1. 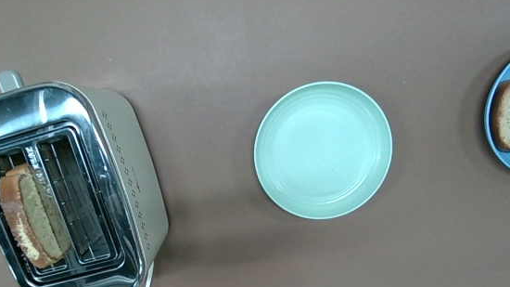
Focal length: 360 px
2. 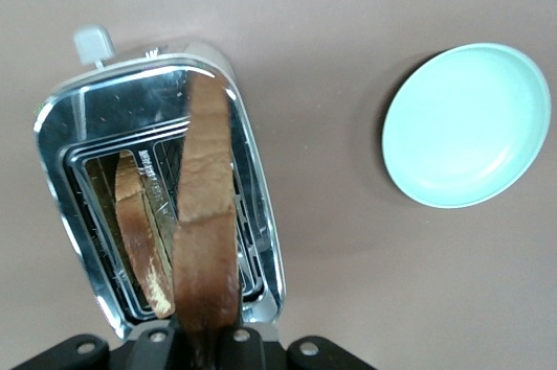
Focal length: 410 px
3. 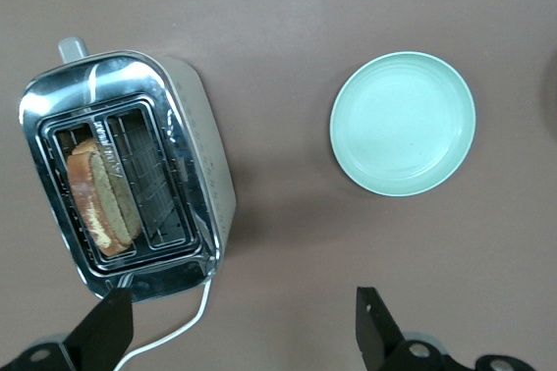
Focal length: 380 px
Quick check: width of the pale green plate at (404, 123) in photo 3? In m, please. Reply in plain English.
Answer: 0.202 meters
